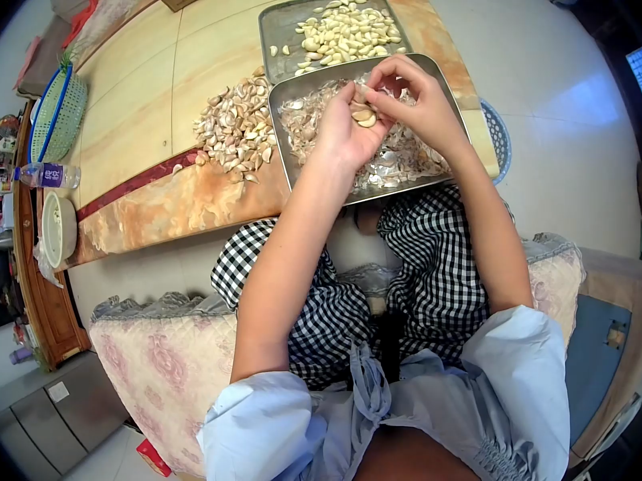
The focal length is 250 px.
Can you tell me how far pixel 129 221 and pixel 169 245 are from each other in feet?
1.901

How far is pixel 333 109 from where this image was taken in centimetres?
21.5

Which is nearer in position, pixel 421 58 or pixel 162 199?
pixel 421 58

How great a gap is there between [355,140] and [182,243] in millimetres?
921

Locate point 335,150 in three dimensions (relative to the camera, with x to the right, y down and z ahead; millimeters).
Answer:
(13, -82, 216)

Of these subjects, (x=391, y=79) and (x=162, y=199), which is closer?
(x=391, y=79)

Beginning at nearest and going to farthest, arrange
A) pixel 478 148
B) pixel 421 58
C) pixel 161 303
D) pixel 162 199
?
pixel 421 58 < pixel 478 148 < pixel 162 199 < pixel 161 303

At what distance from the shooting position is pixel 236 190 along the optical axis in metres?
0.359

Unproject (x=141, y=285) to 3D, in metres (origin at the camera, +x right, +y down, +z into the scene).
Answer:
(-0.857, 0.217, 0.938)

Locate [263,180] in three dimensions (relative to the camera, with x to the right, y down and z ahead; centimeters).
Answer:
(-8.5, -8.9, 35.2)

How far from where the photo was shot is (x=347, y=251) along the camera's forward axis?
2.741ft

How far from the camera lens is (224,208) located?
36.5 centimetres

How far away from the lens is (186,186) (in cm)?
37.2

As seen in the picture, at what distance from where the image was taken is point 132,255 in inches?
35.45

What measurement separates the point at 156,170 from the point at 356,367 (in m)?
0.466

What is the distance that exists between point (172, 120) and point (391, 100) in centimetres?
39.4

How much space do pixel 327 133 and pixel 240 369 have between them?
0.836 feet

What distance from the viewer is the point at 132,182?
1.285 ft

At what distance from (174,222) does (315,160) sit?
30.2 cm

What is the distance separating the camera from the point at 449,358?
33.6 centimetres

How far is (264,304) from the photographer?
0.241m

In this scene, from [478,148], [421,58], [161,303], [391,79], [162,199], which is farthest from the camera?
[161,303]
